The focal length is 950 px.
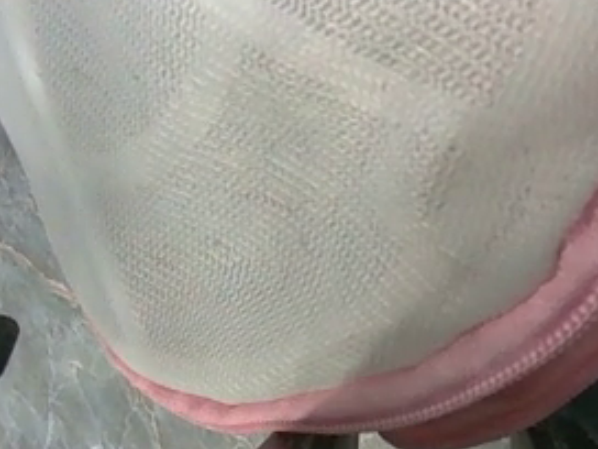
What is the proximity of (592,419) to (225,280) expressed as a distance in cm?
6.6

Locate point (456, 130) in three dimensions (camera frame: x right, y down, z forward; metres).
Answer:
(0.014, -0.008, 0.081)

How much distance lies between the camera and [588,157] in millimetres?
80

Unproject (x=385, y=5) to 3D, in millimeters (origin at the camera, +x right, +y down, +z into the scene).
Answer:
(7, -18, 80)

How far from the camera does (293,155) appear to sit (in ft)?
0.305

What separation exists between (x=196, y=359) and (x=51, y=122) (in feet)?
0.108

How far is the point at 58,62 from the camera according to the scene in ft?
0.367

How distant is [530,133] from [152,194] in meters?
0.047

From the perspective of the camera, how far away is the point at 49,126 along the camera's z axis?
120 mm

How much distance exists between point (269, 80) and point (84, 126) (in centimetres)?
3.2

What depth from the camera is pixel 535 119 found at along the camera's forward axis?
0.256ft

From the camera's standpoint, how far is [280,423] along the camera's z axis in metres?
0.115

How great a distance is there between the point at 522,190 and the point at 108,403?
173mm

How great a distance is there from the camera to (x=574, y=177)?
81mm

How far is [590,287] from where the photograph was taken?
86mm

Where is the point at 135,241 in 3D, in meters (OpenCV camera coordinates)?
(-0.019, 0.002, 0.117)

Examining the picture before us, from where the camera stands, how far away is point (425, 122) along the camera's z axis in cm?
8.2

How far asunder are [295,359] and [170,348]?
0.022 m
